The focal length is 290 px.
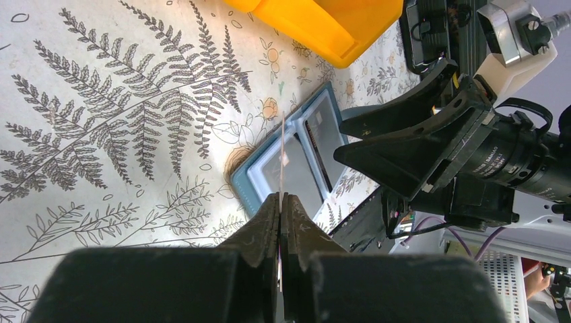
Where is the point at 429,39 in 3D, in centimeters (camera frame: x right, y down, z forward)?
(23.0, -20.2, 46.3)

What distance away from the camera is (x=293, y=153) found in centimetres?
25.5

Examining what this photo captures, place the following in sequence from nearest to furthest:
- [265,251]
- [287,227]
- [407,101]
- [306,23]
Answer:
[265,251] < [287,227] < [306,23] < [407,101]

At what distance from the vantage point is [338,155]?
10.61 inches

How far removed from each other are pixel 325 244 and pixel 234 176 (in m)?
0.137

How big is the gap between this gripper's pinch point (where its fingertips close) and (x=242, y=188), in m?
0.072

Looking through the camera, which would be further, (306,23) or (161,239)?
(306,23)

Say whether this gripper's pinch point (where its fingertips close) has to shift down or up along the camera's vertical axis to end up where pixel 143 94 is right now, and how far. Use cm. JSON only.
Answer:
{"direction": "up", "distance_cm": 5.9}

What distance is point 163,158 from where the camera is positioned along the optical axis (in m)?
0.176

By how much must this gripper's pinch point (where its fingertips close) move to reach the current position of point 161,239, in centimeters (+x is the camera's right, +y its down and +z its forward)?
(-7.6, 2.8, 2.9)

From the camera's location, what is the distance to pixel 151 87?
167 mm

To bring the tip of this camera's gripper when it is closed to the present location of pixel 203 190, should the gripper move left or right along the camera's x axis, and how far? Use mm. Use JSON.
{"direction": "left", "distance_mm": 55}

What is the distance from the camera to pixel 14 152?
0.408 ft

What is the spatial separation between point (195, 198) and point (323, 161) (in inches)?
5.53

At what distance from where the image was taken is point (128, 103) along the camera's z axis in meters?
0.158

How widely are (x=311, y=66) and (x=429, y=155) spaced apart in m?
0.135

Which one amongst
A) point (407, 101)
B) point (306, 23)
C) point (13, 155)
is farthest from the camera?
point (407, 101)

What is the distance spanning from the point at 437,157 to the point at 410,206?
0.923 ft

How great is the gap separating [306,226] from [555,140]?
0.825ft

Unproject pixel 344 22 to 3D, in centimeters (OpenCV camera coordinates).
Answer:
(5.3, -13.0, 26.4)

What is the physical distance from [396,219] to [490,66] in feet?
0.934

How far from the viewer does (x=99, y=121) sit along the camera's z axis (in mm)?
148

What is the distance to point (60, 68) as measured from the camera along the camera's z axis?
13.4 centimetres

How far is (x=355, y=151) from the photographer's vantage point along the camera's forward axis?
0.856 ft

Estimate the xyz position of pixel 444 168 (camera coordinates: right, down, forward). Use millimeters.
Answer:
(131, 3, 240)

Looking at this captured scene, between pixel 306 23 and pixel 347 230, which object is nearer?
pixel 306 23

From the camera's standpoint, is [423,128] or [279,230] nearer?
[279,230]
